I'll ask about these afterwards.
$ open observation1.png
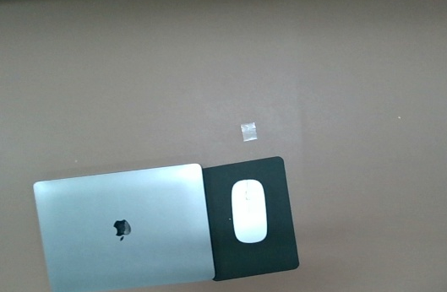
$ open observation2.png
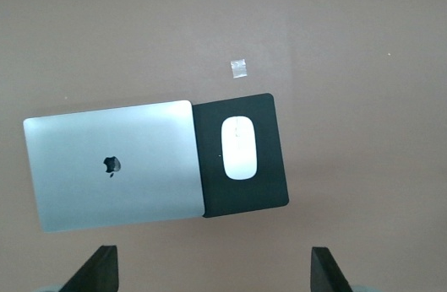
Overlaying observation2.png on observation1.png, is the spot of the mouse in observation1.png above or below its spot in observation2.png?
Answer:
below
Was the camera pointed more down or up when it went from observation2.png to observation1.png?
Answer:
up
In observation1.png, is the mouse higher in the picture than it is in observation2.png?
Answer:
no
